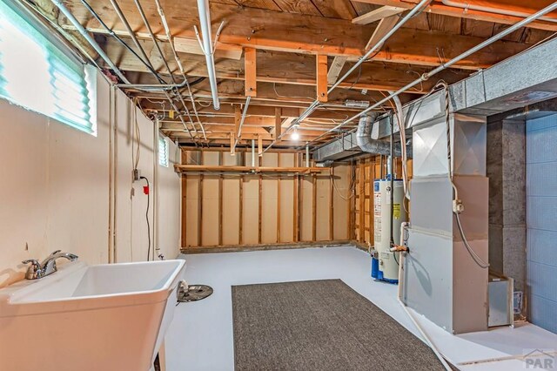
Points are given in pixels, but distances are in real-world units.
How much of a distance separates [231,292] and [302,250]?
2867 millimetres

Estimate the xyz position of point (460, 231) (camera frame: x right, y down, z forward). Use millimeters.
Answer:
(1694, 425, 2479)

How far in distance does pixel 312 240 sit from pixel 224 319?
3.96m

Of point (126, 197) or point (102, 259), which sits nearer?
point (102, 259)

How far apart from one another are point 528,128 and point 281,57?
2596 mm

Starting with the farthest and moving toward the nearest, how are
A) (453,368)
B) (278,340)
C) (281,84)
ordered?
(281,84) > (278,340) > (453,368)

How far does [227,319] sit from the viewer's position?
2.79 metres

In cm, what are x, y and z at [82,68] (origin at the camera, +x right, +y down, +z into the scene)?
(-134, -80, 182)

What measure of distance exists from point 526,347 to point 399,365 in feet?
3.94

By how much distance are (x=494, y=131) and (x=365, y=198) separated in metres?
3.42

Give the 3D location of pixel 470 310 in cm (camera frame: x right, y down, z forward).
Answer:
(180, 117, 251)

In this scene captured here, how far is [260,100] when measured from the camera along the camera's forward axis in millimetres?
3057

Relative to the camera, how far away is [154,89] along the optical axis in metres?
2.55

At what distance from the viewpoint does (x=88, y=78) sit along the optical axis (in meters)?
1.87

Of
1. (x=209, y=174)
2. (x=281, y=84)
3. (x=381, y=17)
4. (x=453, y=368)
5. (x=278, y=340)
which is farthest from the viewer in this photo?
(x=209, y=174)

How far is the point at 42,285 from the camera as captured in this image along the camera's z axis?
1.19 meters

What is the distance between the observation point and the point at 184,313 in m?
2.89

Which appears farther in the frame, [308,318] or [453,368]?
[308,318]

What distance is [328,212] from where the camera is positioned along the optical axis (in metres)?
6.60

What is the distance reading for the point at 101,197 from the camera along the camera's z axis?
204 cm

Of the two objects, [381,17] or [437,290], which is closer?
[381,17]

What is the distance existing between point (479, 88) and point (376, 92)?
1117 millimetres

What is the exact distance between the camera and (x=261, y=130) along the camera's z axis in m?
4.68
